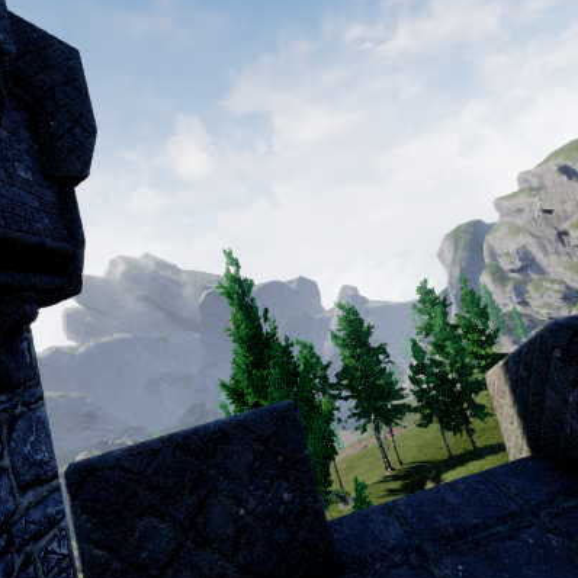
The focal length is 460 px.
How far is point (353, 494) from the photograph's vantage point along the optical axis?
36.8 meters

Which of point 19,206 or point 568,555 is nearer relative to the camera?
point 568,555

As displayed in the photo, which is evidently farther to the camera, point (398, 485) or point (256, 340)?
point (398, 485)

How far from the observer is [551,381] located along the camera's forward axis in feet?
10.2

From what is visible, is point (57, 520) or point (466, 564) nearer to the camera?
point (466, 564)

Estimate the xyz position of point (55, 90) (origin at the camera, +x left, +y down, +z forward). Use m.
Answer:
(2.84, -2.44, 5.44)

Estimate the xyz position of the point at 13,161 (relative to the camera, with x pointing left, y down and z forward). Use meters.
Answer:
(2.75, -1.30, 4.58)

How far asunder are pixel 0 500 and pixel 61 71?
466cm

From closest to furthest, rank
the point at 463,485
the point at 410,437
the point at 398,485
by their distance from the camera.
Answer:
1. the point at 463,485
2. the point at 398,485
3. the point at 410,437

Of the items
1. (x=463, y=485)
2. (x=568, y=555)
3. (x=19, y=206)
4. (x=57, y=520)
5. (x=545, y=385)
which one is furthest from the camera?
(x=57, y=520)

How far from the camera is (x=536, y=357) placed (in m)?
3.18

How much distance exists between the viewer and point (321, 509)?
2.88 metres

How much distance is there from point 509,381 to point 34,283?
439cm

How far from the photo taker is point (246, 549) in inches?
112

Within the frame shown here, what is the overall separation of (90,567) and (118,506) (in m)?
0.33

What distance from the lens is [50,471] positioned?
5163 mm

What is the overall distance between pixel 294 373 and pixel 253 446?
259 inches

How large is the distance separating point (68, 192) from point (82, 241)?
0.63 metres

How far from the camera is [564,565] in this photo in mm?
2418

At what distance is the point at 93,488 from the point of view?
9.17 ft

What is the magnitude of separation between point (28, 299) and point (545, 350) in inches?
178

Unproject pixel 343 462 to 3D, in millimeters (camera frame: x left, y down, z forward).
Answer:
(-5430, 16493, 48256)

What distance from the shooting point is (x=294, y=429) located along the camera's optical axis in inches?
112
